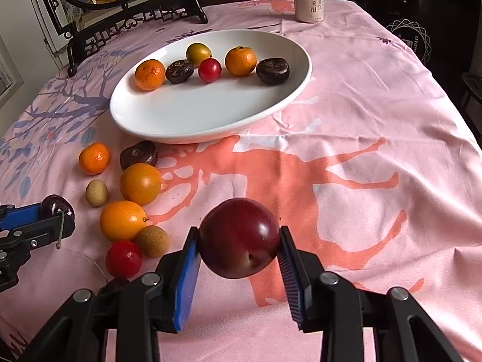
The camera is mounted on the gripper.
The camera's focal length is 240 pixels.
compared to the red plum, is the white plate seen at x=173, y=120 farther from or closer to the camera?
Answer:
farther
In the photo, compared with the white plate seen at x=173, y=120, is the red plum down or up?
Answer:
down
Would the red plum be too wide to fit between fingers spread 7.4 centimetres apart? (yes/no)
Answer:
no
